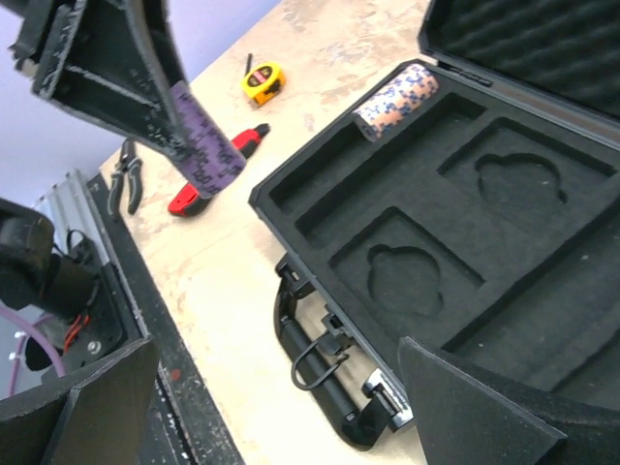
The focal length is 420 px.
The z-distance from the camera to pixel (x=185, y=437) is 353 mm.
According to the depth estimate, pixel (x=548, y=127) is 306 mm from the camera.
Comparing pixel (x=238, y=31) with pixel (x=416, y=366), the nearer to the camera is pixel (x=416, y=366).
